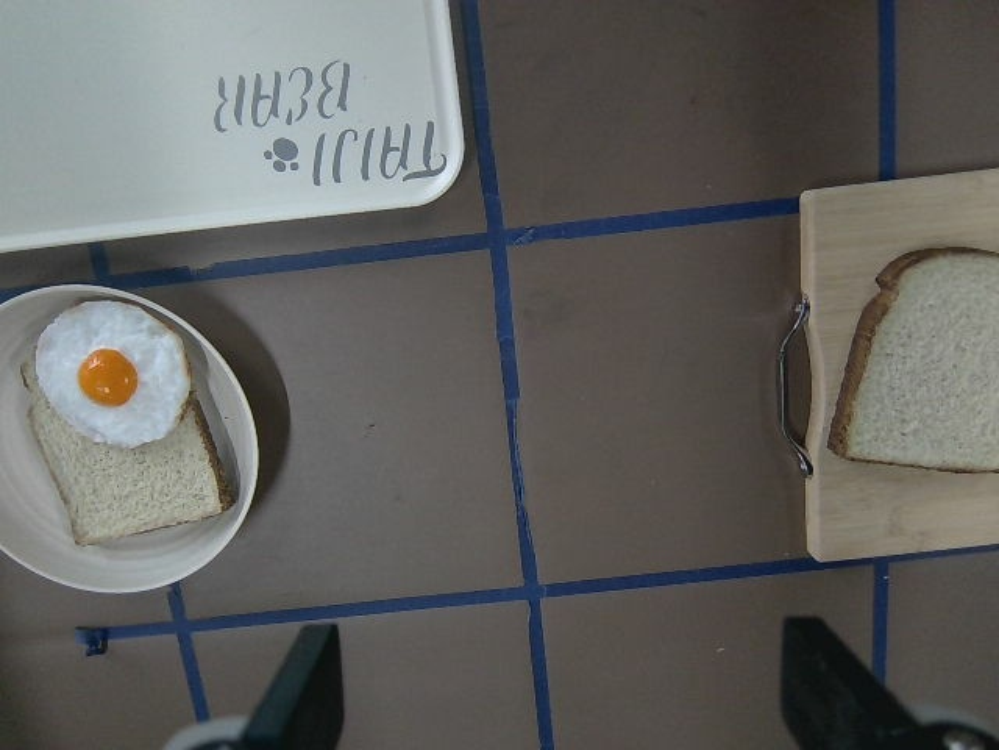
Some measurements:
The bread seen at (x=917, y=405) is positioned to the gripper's right.
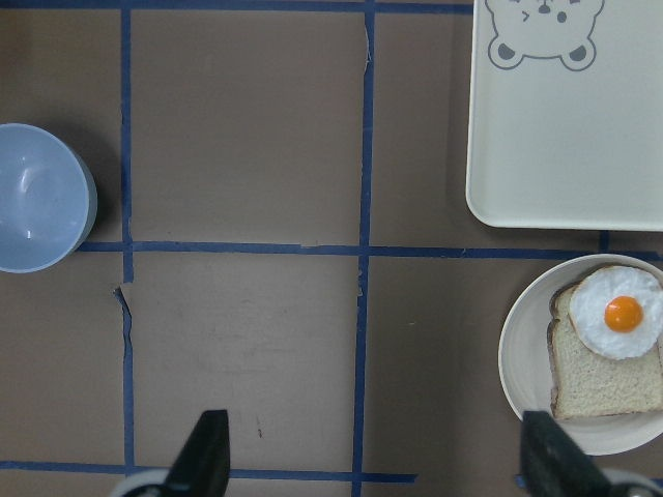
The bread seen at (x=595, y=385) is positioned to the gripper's right.
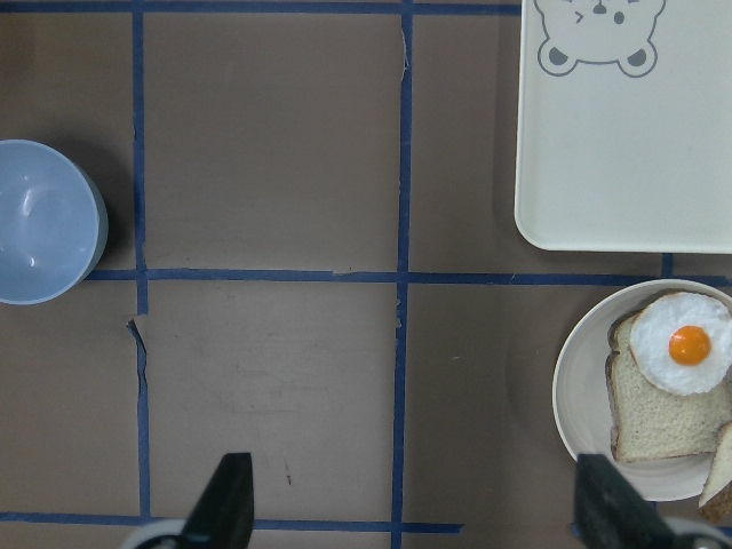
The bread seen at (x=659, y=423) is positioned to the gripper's right.
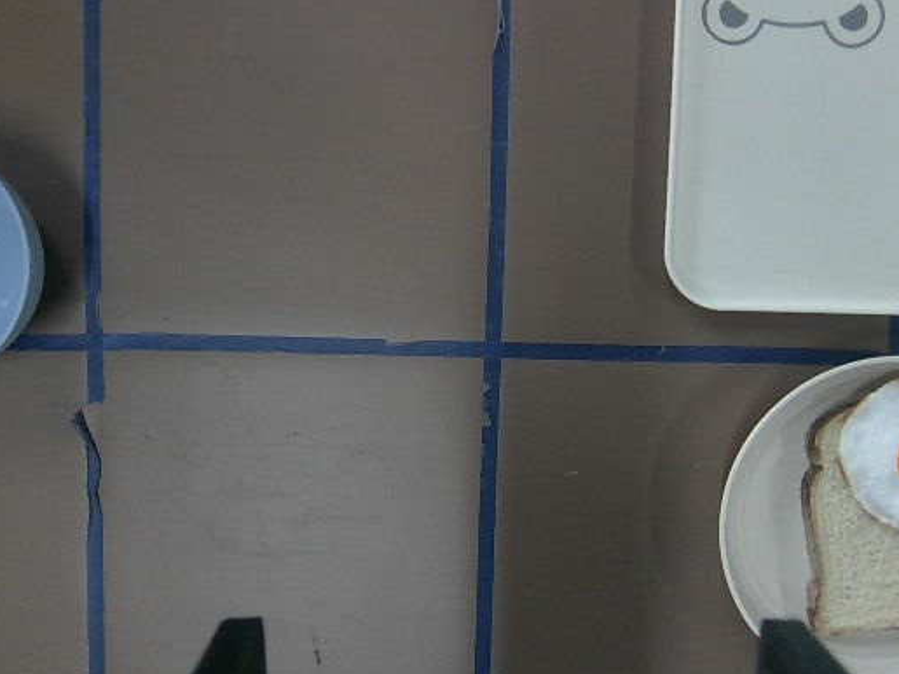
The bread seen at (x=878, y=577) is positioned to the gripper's right.
